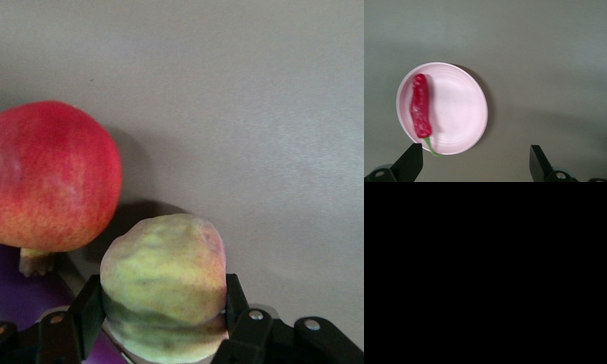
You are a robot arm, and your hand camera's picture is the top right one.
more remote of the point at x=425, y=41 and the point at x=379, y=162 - The point at x=379, y=162
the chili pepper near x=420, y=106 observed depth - 37.6 centimetres
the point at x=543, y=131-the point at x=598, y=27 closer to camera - The point at x=598, y=27
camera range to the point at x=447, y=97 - 39.0 centimetres
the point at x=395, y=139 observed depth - 44.6 centimetres
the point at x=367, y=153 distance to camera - 47.0 centimetres
